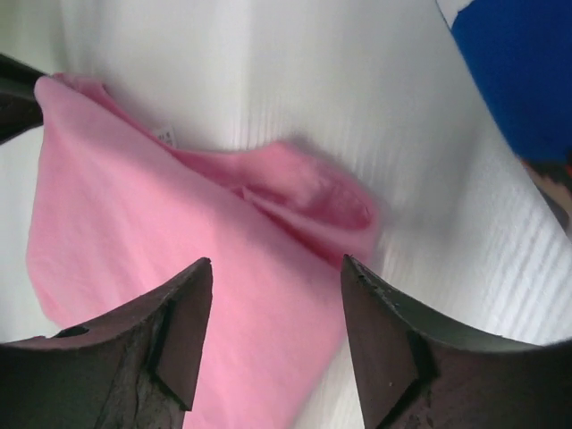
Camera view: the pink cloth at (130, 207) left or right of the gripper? Left
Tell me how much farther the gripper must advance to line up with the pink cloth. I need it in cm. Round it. 6 cm
